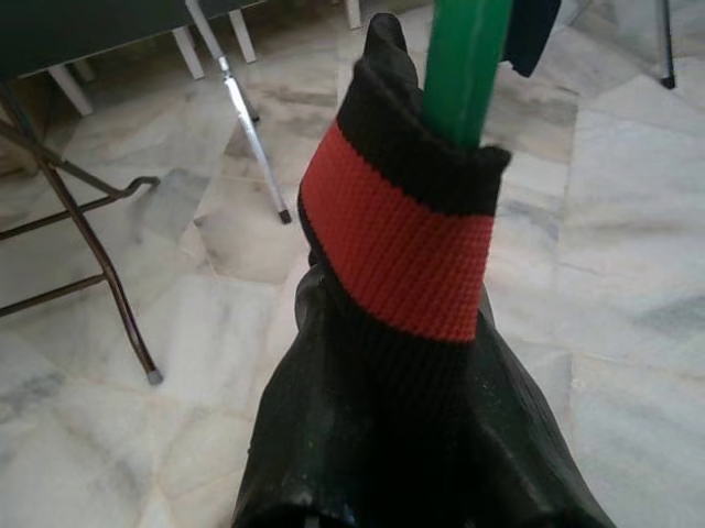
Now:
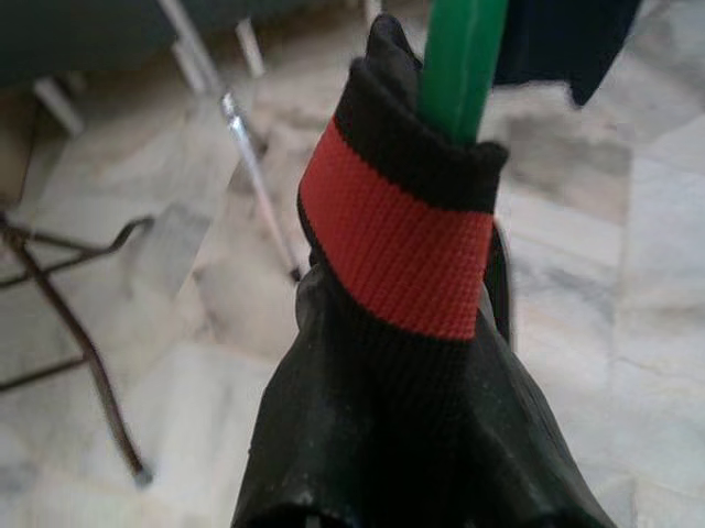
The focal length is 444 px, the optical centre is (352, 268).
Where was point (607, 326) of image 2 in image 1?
[552, 241]
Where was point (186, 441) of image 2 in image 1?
[191, 349]
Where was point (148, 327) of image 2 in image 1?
[156, 263]
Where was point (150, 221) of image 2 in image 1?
[155, 182]
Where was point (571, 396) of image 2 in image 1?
[521, 296]
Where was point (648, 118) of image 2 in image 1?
[590, 79]
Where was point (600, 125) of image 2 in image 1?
[551, 88]
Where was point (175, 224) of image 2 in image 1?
[178, 183]
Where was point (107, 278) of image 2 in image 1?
[119, 228]
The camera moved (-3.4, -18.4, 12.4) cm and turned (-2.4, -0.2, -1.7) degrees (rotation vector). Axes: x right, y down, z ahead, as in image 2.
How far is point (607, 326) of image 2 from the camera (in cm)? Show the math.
In image 1: (552, 241)
Lens distortion: small
Corrected for the turn = (552, 241) rotated by (2.4, 0.2, 1.7) degrees = (555, 228)
Disparity in y = 228 − 326 = -98 px
Pixels from centre = 228 − 268 = -40 px
Depth = (focal length × move down − pixels from centre × move ahead) ÷ disparity = (444 × (-18.4) − (-40) × 12.4) ÷ (-98) = (-8169.6 − (-496)) ÷ (-98) = -7673.6 ÷ (-98) = 78.3 cm
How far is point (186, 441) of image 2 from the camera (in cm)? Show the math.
In image 1: (191, 349)
Lens distortion: small
Corrected for the turn = (191, 349) rotated by (2.4, 0.2, 1.7) degrees = (192, 325)
Disparity in y = 325 − 441 = -116 px
Pixels from centre = 325 − 268 = 57 px
Depth = (focal length × move down − pixels from centre × move ahead) ÷ disparity = (444 × (-18.4) − 57 × 12.4) ÷ (-116) = (-8169.6 − 706.8) ÷ (-116) = -8876.4 ÷ (-116) = 76.5 cm
